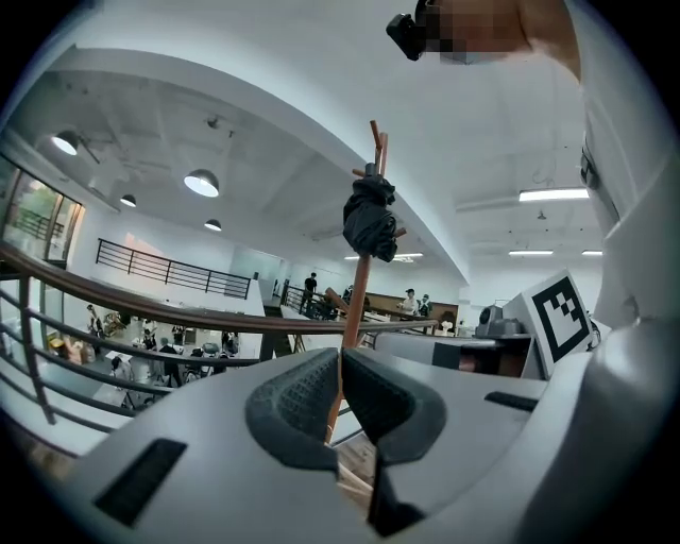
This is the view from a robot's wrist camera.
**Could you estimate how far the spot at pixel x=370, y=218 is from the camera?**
30 centimeters

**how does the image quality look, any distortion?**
strong fisheye distortion, dark corners

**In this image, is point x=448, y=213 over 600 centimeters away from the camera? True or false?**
false

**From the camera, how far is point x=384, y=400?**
7 centimeters

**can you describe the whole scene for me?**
it's a fisheye view from an upper level of a big white indoor space, with dark railings overlooking a lower floor where there are people and furniture. a brownish pole with black material bunched around it stands in front of the black gripper jaws. there are hanging lamps and light strips on the ceiling, and a black and white square marker on the right.

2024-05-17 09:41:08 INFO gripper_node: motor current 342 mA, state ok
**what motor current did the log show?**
the log showed a motor current of 342 mA.

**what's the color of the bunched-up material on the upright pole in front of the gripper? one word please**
black

